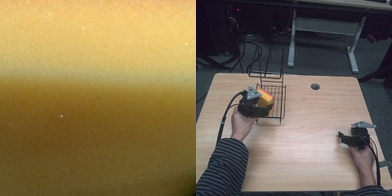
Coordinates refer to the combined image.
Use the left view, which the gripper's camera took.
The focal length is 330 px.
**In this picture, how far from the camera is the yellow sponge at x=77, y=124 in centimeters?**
5.1

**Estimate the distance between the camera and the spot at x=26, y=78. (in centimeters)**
4.3

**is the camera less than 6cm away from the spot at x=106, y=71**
yes

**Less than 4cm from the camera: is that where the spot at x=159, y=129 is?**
no

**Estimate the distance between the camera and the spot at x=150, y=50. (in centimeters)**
4.9

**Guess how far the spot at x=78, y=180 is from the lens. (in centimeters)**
6.5

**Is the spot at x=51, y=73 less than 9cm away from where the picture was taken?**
yes

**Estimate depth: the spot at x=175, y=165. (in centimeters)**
6.4

